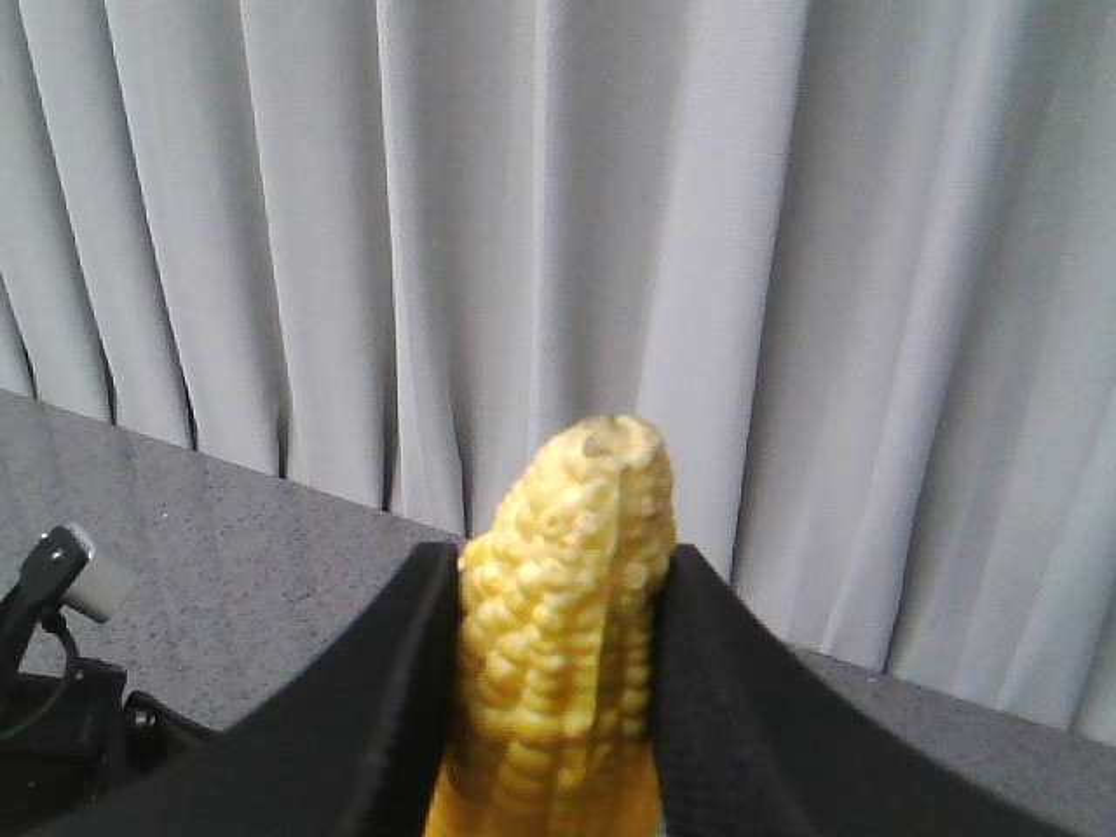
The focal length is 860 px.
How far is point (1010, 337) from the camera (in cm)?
55.7
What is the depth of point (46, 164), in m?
0.893
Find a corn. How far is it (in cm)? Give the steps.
Pixel: (548, 754)
Endpoints: (463, 622), (649, 632)
Size in pixels = √((649 − 463)² + (632 − 622)²) = 186 px
Actual size ≈ 2.3 cm
Distance from the camera = focal length × actual size / size in pixels = 860 × 2.3 / 186 = 10.6 cm
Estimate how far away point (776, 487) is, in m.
0.679
